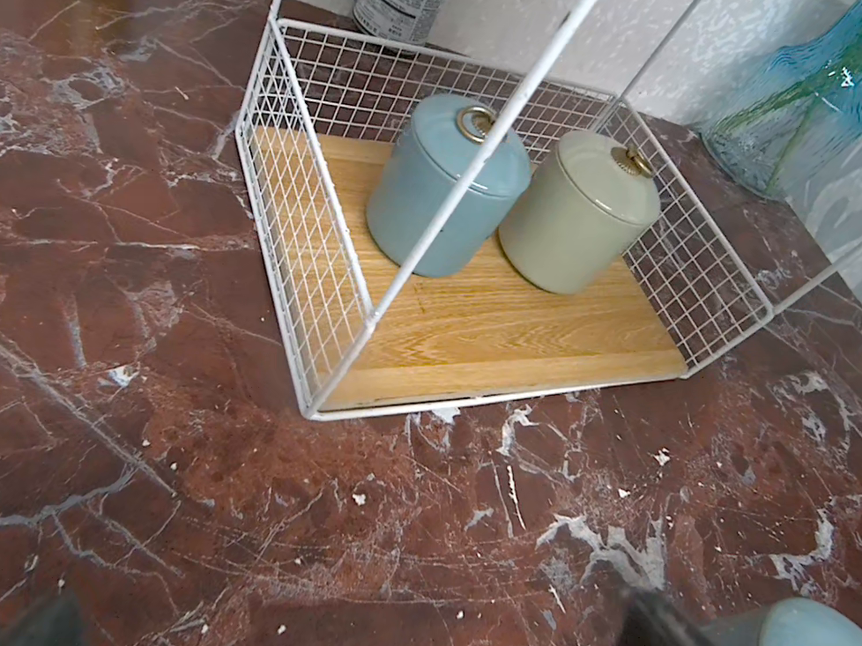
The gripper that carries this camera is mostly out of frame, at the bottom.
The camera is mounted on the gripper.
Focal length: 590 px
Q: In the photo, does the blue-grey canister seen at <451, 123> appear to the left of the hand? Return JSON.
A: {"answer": false}
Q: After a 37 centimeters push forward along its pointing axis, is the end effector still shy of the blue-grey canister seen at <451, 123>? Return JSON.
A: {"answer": false}
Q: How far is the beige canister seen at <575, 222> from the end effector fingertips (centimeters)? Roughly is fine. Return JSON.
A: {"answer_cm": 31}
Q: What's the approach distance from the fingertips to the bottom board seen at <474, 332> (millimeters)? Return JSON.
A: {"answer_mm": 248}
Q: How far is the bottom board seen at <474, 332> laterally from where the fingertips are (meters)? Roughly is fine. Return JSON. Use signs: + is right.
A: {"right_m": 0.08}
